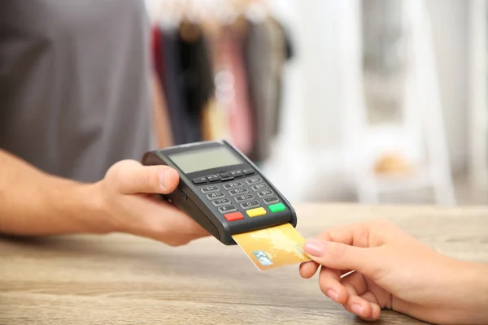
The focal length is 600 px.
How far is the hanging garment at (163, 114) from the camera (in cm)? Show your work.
Opposite edges: (155, 71), (165, 147)
Real size ≈ 26.0 cm
Size in the image = √((165 - 155)² + (147 - 71)²) = 77 px
Depth = focal length · real size / size in the image = 600 · 26.0 / 77 = 202.6 cm
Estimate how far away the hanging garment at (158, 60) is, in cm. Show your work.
Opposite edges: (158, 26), (163, 87)
Real size ≈ 23.7 cm
Size in the image = √((163 - 158)² + (87 - 26)²) = 61 px
Depth = focal length · real size / size in the image = 600 · 23.7 / 61 = 233.1 cm
